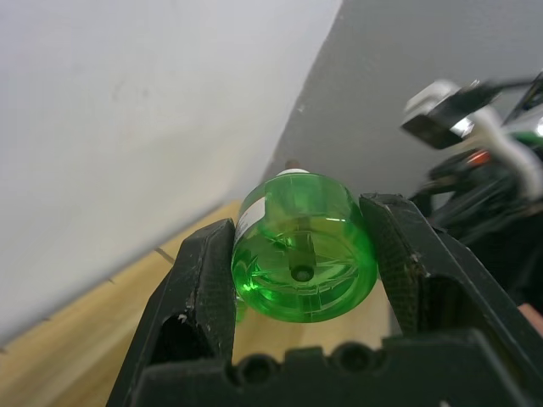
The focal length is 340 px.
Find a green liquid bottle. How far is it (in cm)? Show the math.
Pixel: (304, 263)
Opposite edges: (304, 171), (304, 321)
Size in pixels = 321 − 171 = 150 px
Physical size ≈ 4.6 cm
Depth = focal length × physical size ÷ size in pixels = 340 × 4.6 ÷ 150 = 10.4 cm
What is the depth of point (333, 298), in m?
0.10
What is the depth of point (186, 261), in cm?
7.7
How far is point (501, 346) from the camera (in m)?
0.06
